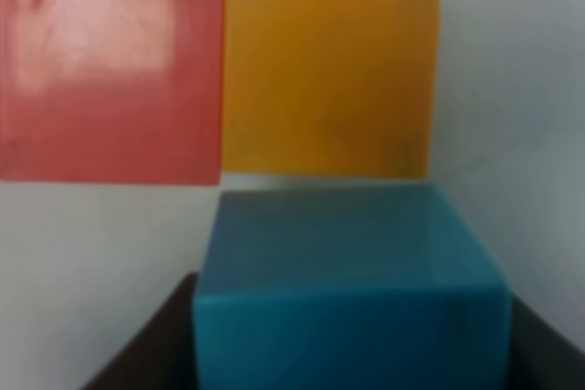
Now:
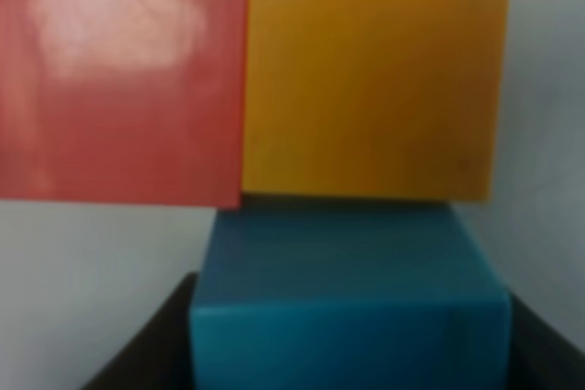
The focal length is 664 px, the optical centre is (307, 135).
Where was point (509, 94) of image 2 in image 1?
[444, 88]
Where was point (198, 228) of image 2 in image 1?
[178, 209]
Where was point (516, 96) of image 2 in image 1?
[450, 89]
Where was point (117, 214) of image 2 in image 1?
[106, 198]
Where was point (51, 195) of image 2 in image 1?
[59, 177]
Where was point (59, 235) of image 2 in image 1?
[54, 218]
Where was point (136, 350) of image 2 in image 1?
on the gripper
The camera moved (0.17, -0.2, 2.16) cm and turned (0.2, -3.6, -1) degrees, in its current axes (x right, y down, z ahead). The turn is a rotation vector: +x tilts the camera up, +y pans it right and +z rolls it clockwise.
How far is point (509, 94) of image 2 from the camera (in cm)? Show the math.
In image 1: (444, 88)
Lens distortion: small
With the camera's turn undone = (444, 88) rotated by (-0.2, 3.6, 1) degrees = (489, 92)
Disparity in x = 489 − 509 = -20 px
Pixels from centre = 489 − 307 = 182 px
Depth = (focal length × move right − pixels from centre × move ahead) / disparity = (664 × 0.17 − 182 × 2.16) / (-20) = (112.88 − 393.12) / (-20) = -280.24 / (-20) = 14.0 cm
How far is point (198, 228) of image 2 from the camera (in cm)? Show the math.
In image 1: (178, 209)
Lens distortion: small
With the camera's turn undone = (178, 209) rotated by (-0.2, 3.6, 1) degrees = (220, 209)
Disparity in x = 220 − 198 = 22 px
Pixels from centre = 220 − 307 = -87 px
Depth = (focal length × move right − pixels from centre × move ahead) / disparity = (664 × 0.17 − (-87) × 2.16) / 22 = (112.88 − (-187.92)) / 22 = 300.8 / 22 = 13.7 cm
